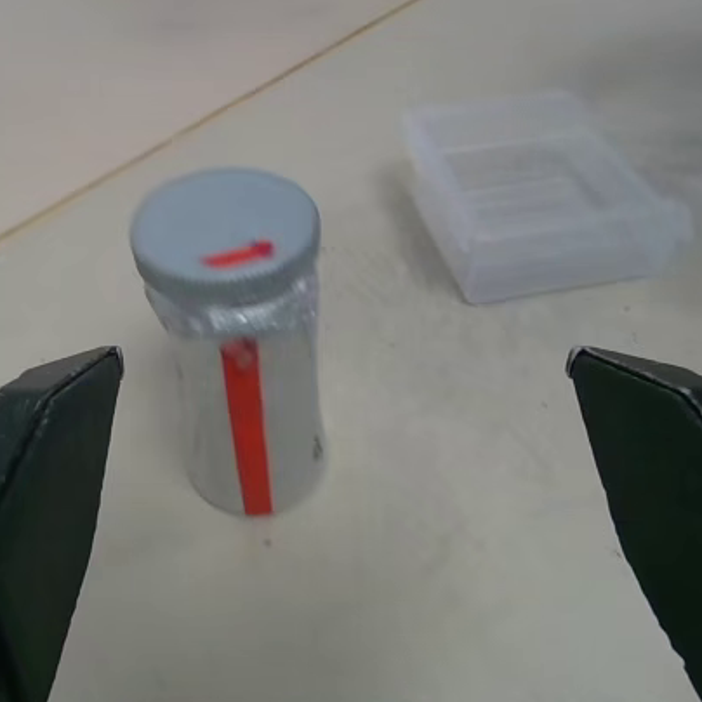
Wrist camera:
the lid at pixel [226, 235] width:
4.6 cm.
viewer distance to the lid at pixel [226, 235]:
16.9 cm.
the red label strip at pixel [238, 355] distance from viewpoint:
17.8 cm.
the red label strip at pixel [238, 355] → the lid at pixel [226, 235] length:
3.1 cm.
